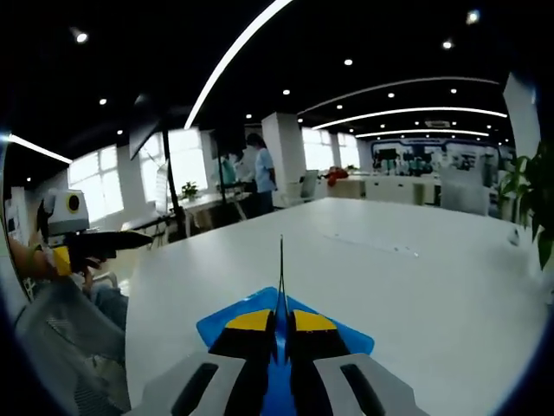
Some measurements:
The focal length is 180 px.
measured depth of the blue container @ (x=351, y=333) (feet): 0.5
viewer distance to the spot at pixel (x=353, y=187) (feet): 9.1
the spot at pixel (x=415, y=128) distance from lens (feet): 12.3
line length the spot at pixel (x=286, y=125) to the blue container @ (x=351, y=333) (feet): 13.6
